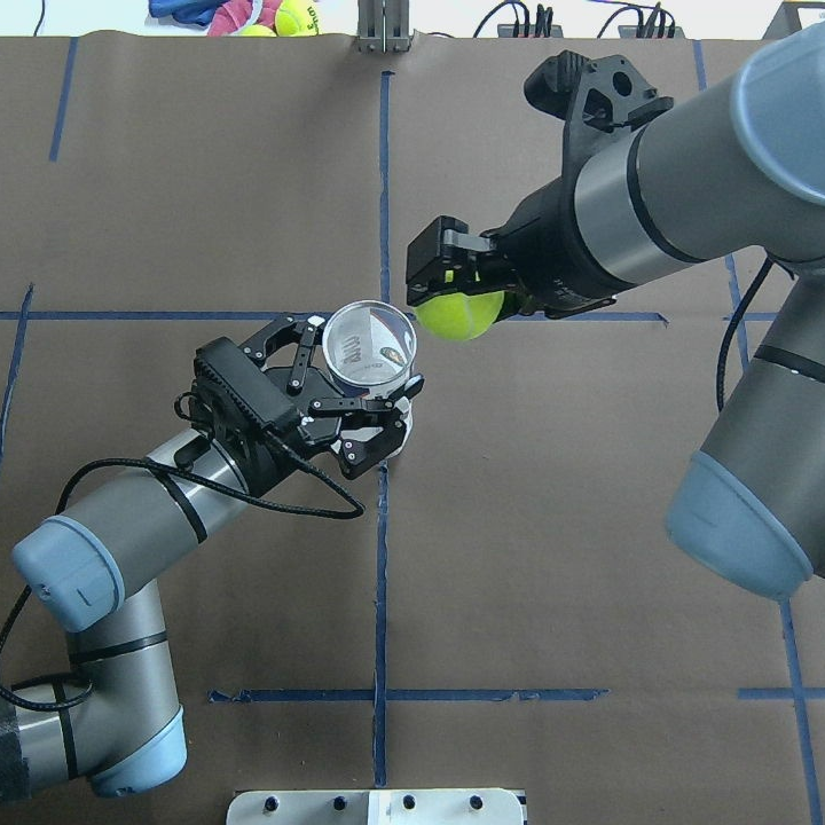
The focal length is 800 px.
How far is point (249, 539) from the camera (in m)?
0.810
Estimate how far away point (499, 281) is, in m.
0.504
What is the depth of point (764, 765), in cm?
73.6
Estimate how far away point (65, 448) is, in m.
0.837
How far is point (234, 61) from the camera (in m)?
1.024
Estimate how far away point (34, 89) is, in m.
1.005
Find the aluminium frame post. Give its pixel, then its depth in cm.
(383, 25), 99.2 cm
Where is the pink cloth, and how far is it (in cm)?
(230, 17), 116.3 cm
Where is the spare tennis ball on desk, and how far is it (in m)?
(293, 17), 1.114 m
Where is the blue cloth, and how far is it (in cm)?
(202, 13), 117.1 cm
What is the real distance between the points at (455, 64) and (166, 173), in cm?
39.0
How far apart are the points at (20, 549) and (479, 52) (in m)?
0.825
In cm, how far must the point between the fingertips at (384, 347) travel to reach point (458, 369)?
20.9
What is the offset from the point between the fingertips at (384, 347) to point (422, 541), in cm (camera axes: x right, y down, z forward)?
3.5, 18.5, 12.4
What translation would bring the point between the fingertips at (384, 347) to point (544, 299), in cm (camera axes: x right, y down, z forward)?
9.9, -1.1, -21.2
